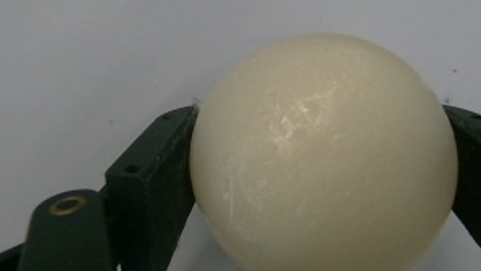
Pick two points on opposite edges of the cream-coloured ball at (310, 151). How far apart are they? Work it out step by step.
Physical size: about 6.0 cm
Edges: (230, 71), (417, 258)
Size in pixels = sqrt((417 - 230)^2 + (258 - 71)^2) = 264 px
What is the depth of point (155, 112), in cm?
13.1
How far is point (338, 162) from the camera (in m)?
0.072
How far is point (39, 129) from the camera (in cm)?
12.9
